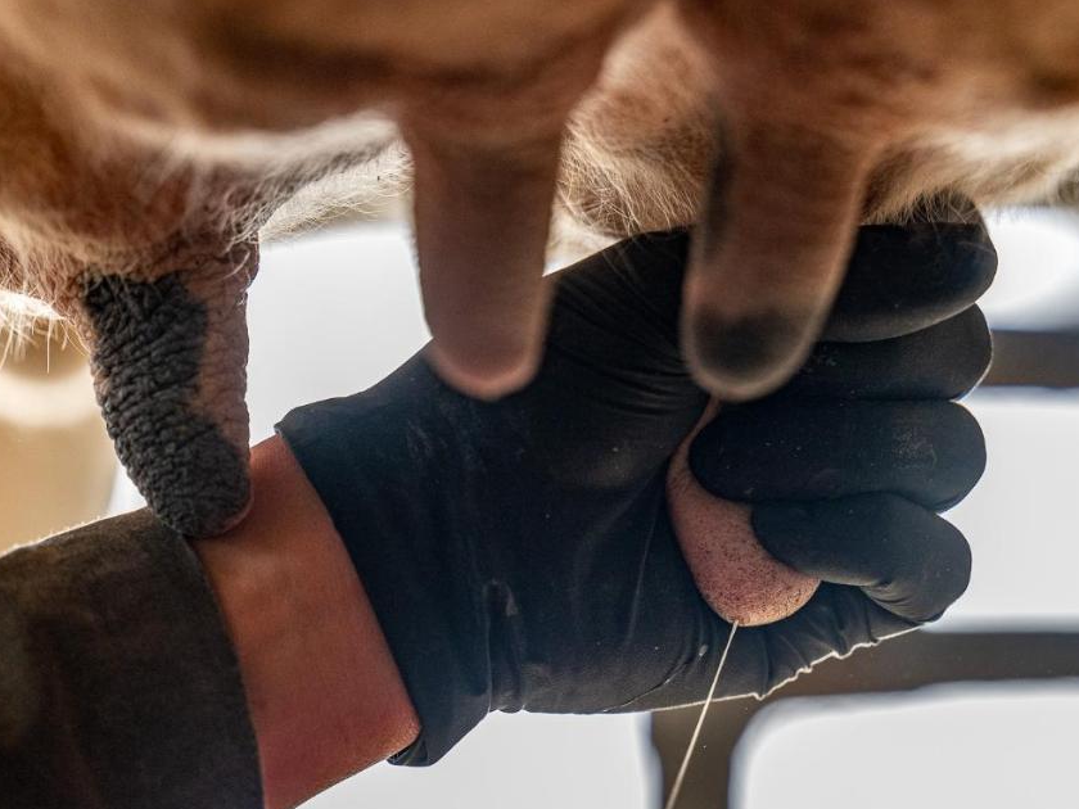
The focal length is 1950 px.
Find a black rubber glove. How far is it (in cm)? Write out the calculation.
Pixel: (585, 488)
Edges: (362, 577), (984, 370)
Span in pixels = √((984 - 362)² + (577 - 370)²) = 656 px
Physical span ≈ 11.5 cm
Distance = focal length · physical span / span in pixels = 1950 · 11.5 / 656 = 34.2 cm
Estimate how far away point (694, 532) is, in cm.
35.6
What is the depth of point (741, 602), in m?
0.357
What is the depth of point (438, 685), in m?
0.329
